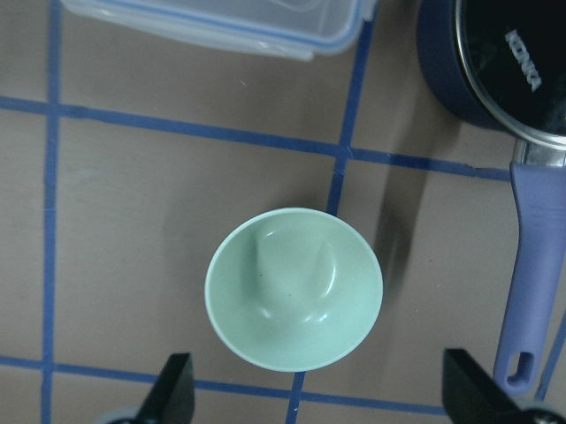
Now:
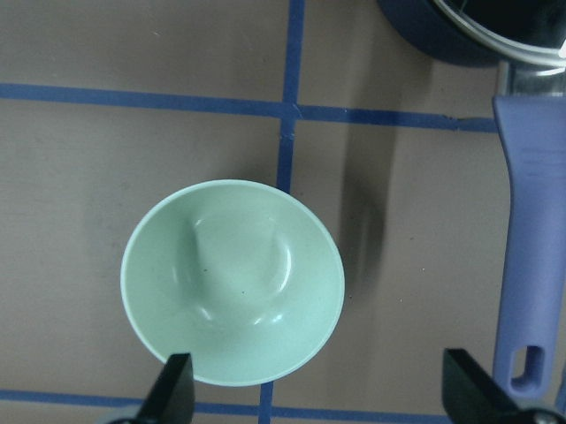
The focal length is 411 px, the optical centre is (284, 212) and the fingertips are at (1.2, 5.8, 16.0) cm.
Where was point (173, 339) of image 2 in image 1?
[236, 330]
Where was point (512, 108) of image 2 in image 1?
[525, 174]
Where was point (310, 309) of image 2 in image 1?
[349, 313]
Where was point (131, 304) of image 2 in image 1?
[210, 301]
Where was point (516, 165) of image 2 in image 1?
[525, 217]
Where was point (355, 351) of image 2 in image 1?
[377, 349]
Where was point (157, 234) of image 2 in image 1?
[232, 247]
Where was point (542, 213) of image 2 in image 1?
[542, 254]
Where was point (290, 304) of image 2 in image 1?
[330, 308]
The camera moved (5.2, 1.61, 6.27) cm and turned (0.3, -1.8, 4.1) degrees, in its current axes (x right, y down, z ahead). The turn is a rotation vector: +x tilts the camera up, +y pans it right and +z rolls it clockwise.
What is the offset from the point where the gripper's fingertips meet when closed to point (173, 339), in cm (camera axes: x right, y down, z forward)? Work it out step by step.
Match in image 1: (236, 330)
Lens distortion: small
With the camera's turn undone = (236, 330) rotated by (-0.3, 1.8, -4.1) degrees = (258, 335)
Disparity in x = 258 - 173 = 85 px
Pixels from centre = 258 - 284 = -26 px
Depth = (focal length * move right - pixels from centre * move ahead) / disparity = (411 * 5.2 - (-26) * 6.27) / 85 = (2137.2 - (-163.02)) / 85 = 2300.22 / 85 = 27.1 cm
Right of the camera = (x - centre x) * depth / focal length = (173 - 284) * 27.1 / 411 = -7.3 cm
Down from the camera = (y - centre y) * depth / focal length = (339 - 212) * 27.1 / 411 = 8.4 cm
Offset = (right, down, depth) - fingertips = (-7.3, 8.4, 27.1) - (1.2, 5.8, 16.0) = (-8.5, 2.6, 11.1) cm
Would the fingertips close on that exact spot? no
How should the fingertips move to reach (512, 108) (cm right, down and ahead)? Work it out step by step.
Match in image 1: (525, 174)
Lens distortion: small
With the camera's turn undone = (525, 174) rotated by (-0.3, 1.8, -4.1) degrees = (539, 158)
Disparity in y = 158 - 108 = 50 px
Pixels from centre = 158 - 212 = -54 px
Depth = (focal length * move down - pixels from centre * move ahead) / disparity = (411 * 1.61 - (-54) * 6.27) / 50 = (661.71 - (-338.58)) / 50 = 1000.29 / 50 = 20.0 cm
Right of the camera = (x - centre x) * depth / focal length = (512 - 284) * 20.0 / 411 = 11.1 cm
Down from the camera = (y - centre y) * depth / focal length = (108 - 212) * 20.0 / 411 = -5.1 cm
Offset = (right, down, depth) - fingertips = (11.1, -5.1, 20.0) - (1.2, 5.8, 16.0) = (9.9, -10.9, 4.0) cm
Would the fingertips close on that exact spot? no
